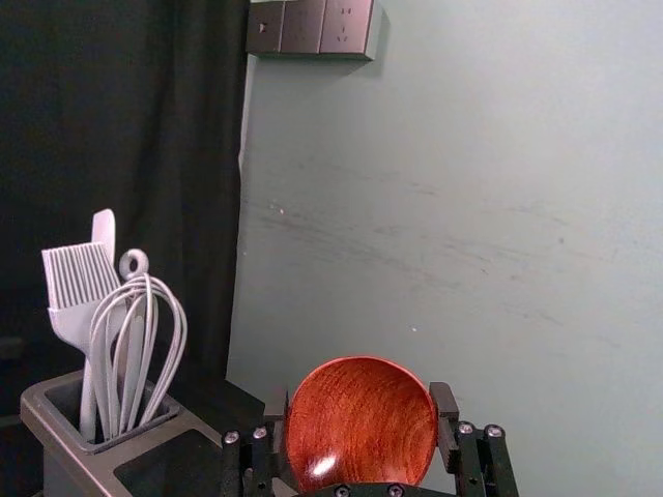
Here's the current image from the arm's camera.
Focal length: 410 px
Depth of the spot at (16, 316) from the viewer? 65.5 centimetres or so.
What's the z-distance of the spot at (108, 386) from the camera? It's roughly 21.6 centimetres from the lens.
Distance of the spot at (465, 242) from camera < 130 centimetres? yes
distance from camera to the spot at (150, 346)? Approximately 22.8 centimetres.
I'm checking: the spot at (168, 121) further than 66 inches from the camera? no
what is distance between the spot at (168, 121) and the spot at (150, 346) 65.0 centimetres
